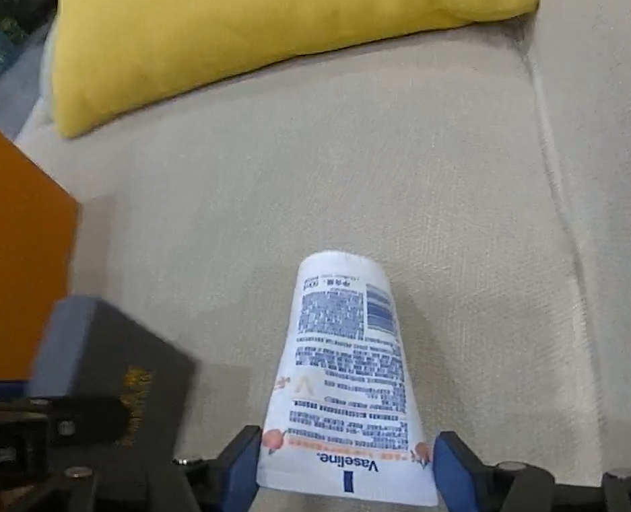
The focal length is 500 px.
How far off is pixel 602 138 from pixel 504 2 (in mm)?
154

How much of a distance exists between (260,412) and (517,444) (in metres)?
0.120

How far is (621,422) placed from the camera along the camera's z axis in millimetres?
162

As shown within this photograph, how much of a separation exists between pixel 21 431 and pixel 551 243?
24.8 cm

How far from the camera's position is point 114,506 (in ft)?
0.261

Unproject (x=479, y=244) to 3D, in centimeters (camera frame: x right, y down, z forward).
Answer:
(8.4, -0.7, 24.8)

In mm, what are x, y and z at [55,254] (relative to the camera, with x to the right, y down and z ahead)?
(-183, -6, 317)

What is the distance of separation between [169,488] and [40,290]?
25.8 cm

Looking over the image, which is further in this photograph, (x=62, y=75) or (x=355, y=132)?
(x=62, y=75)

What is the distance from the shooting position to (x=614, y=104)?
0.192 meters

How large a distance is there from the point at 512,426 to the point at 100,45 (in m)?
0.445

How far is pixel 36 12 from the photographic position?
7.831 ft

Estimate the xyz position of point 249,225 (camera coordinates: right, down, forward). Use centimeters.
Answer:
(-4.0, -1.9, 29.9)

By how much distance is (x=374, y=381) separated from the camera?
15.2cm

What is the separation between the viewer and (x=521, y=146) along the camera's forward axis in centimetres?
27.9

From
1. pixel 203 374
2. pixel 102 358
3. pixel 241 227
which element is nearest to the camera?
pixel 102 358

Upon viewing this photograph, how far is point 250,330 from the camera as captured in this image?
10.11 inches

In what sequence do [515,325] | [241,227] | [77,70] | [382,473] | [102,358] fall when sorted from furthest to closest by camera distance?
[77,70] > [241,227] > [515,325] > [102,358] > [382,473]

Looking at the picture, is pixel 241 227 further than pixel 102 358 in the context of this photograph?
Yes

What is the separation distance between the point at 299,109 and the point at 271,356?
185 millimetres

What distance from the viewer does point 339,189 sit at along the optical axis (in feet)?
0.954

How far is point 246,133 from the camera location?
351 mm

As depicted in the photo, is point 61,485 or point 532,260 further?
point 532,260
